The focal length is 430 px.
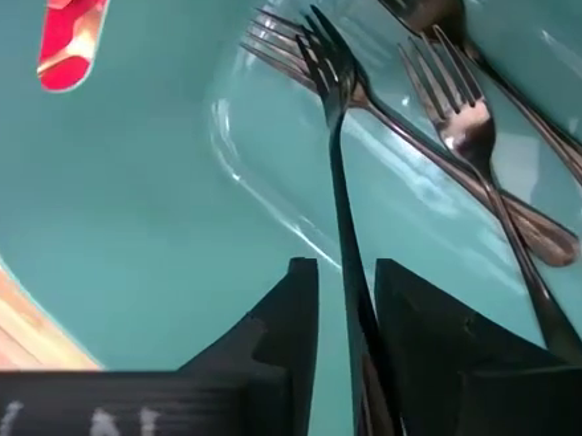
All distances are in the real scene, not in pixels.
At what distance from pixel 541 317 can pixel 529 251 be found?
0.035 metres

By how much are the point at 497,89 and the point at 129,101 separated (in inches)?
6.01

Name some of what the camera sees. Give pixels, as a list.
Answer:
- dark fork (337, 168)

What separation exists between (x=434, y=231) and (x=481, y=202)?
28mm

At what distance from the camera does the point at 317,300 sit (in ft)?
0.275

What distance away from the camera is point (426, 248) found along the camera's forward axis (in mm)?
216

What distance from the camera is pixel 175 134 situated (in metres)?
0.219

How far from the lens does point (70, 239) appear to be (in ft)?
0.591

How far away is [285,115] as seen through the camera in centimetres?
22.0

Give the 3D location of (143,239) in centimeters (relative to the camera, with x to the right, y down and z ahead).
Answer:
(-6.6, 0.9, 19.9)

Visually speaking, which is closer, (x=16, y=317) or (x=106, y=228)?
(x=106, y=228)

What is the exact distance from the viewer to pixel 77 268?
0.177 meters

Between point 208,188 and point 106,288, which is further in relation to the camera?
point 208,188

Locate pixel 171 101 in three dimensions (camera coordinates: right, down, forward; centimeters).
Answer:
(-5.6, -5.5, 20.5)

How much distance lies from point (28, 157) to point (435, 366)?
0.158m

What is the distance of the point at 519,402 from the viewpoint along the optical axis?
0.159 feet

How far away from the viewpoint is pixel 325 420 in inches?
7.32

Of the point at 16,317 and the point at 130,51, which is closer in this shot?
the point at 130,51
